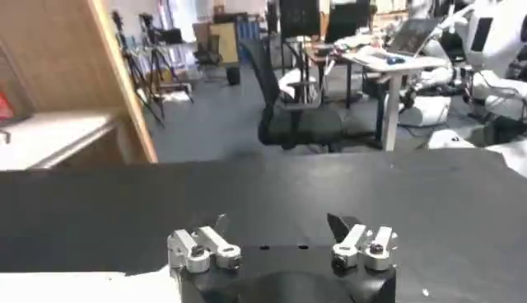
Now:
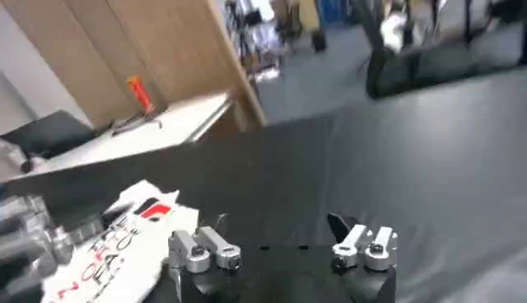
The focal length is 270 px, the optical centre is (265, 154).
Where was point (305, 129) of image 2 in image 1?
[164, 177]
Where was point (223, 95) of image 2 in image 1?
[106, 116]
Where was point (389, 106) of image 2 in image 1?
[243, 165]
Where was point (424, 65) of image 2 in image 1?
[305, 122]
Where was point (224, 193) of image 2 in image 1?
[42, 246]
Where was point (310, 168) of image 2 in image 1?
[147, 223]
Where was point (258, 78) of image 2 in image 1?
[166, 99]
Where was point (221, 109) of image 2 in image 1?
[97, 132]
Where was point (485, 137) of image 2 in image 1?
[297, 212]
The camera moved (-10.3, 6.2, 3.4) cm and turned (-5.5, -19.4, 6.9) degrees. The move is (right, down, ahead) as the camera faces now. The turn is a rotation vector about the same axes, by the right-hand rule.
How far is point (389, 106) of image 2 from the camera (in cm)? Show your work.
Match in image 1: (243, 165)
Lens distortion: small
Corrected for the turn = (243, 165) rotated by (5.5, 19.4, -6.9) degrees = (336, 136)
Shift in x = 336 - 389 = -53 px
Pixels from centre = 336 - 265 = 71 px
Depth = (focal length * move right - pixels from centre * move ahead) / shift = (270 * (-10.3) - 71 * 3.4) / (-53) = (-2781 - 241.4) / (-53) = -3022.4 / (-53) = 57.0 cm
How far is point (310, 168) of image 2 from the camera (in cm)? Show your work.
Match in image 1: (147, 223)
Lens distortion: small
Corrected for the turn = (147, 223) rotated by (5.5, 19.4, -6.9) degrees = (253, 199)
Shift in x = 253 - 310 = -57 px
Pixels from centre = 253 - 265 = -12 px
Depth = (focal length * move right - pixels from centre * move ahead) / shift = (270 * (-10.3) - (-12) * 3.4) / (-57) = (-2781 - (-40.8)) / (-57) = -2740.2 / (-57) = 48.1 cm
